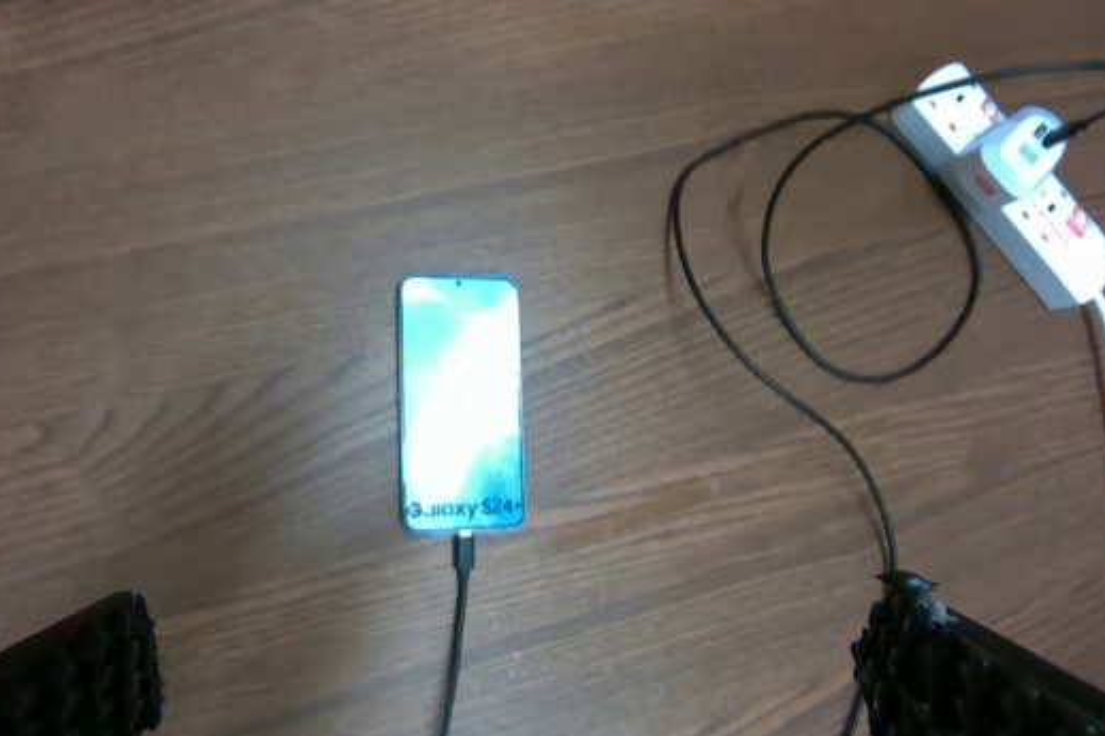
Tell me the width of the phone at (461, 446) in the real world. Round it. Approx. 8 cm.
